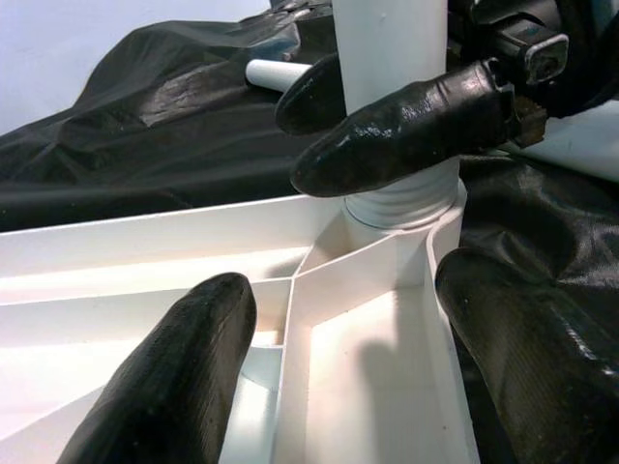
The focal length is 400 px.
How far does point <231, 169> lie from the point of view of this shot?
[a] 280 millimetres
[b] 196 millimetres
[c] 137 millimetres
a
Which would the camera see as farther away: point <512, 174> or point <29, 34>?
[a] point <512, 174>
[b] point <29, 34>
b
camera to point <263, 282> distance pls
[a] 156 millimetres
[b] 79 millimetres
a
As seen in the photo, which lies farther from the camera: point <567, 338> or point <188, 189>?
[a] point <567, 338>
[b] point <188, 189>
b
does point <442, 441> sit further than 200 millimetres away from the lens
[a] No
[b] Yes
a
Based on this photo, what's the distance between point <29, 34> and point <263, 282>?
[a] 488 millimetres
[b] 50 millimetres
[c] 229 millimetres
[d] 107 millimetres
a
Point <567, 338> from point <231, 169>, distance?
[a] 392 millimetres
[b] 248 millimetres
b
